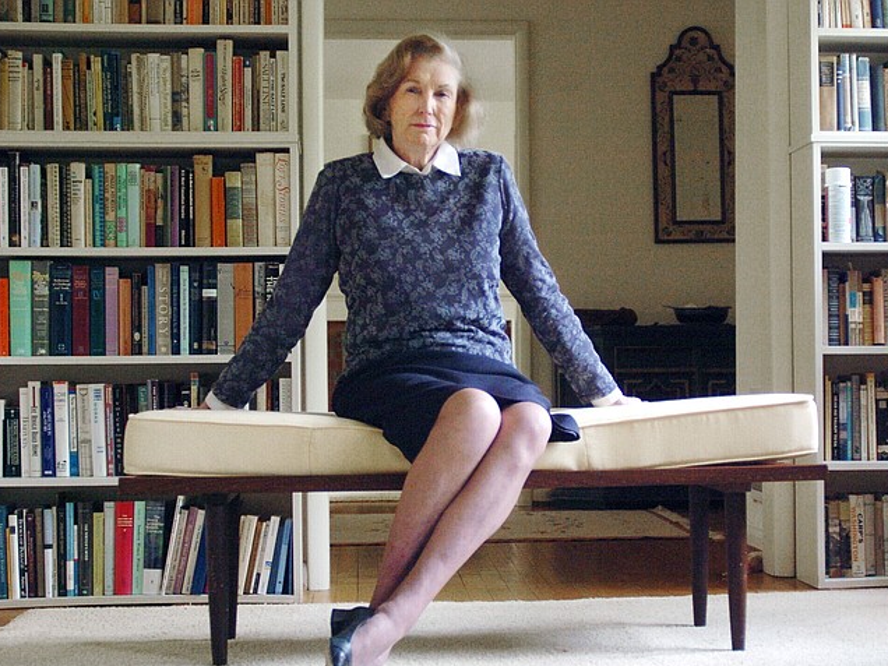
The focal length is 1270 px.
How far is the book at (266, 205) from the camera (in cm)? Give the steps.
Opposite edges: (265, 152), (266, 246)
Actual span ≈ 25.9 cm
Apparent span = sqrt((266 - 265)^2 + (246 - 152)^2) = 94 px
Depth = focal length * actual span / apparent span = 1270 * 25.9 / 94 = 349.9 cm
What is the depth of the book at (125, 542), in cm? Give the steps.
Opposite edges: (124, 500), (122, 595)
Actual span ≈ 25.1 cm
Apparent span = sqrt((124 - 122)^2 + (595 - 500)^2) = 95 px
Depth = focal length * actual span / apparent span = 1270 * 25.1 / 95 = 335.5 cm
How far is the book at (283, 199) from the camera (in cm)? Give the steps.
Opposite edges: (282, 153), (283, 246)
Actual span ≈ 25.5 cm
Apparent span = sqrt((283 - 282)^2 + (246 - 153)^2) = 93 px
Depth = focal length * actual span / apparent span = 1270 * 25.5 / 93 = 348.2 cm
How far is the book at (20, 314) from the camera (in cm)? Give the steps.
Opposite edges: (19, 260), (22, 357)
Actual span ≈ 25.9 cm
Apparent span = sqrt((22 - 19)^2 + (357 - 260)^2) = 97 px
Depth = focal length * actual span / apparent span = 1270 * 25.9 / 97 = 339.1 cm
